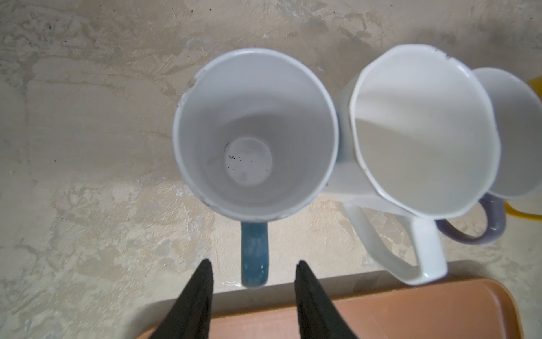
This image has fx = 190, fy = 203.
forward reach from the gripper tips to the white faceted mug @ 422,129 ... 0.06 metres.
horizontal and vertical TCP correction for the white faceted mug @ 422,129 ... Right by 0.11 metres / up by 0.05 metres.
